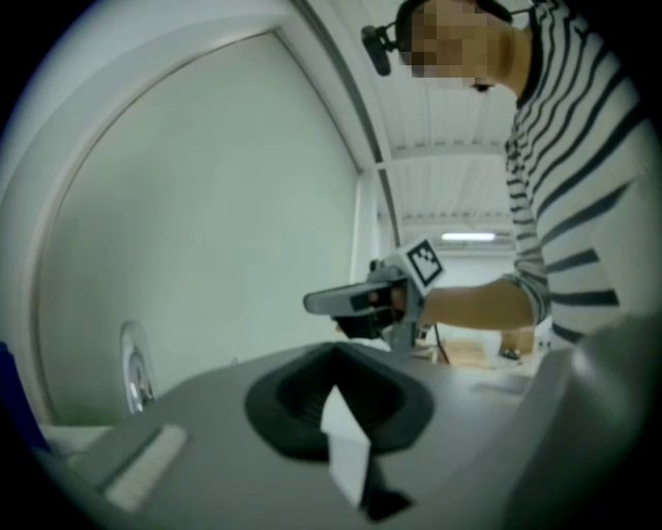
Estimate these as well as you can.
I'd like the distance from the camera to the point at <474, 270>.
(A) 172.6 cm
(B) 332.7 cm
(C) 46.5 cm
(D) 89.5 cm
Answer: (B) 332.7 cm
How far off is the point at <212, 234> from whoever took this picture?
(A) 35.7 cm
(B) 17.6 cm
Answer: (A) 35.7 cm
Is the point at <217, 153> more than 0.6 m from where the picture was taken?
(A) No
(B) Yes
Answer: (A) No
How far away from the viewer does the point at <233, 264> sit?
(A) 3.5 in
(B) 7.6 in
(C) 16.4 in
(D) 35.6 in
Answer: (C) 16.4 in
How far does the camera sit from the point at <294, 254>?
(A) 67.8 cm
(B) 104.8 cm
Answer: (A) 67.8 cm
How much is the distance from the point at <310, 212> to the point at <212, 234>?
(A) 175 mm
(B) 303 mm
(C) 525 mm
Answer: (C) 525 mm
